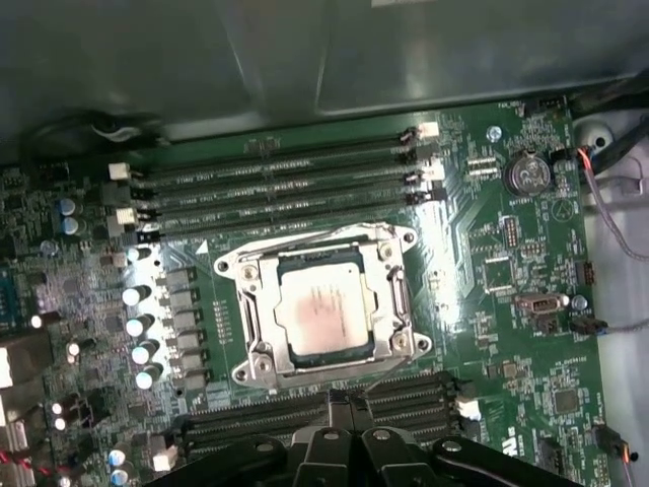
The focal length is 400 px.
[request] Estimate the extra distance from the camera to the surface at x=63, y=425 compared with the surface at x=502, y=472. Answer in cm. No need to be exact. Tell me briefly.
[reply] by 9 cm
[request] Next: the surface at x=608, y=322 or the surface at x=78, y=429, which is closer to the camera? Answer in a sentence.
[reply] The surface at x=78, y=429 is closer to the camera.
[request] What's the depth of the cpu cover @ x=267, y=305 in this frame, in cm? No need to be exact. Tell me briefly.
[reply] Maybe 20 cm.
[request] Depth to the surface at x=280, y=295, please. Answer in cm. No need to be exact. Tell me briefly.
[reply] Around 20 cm.
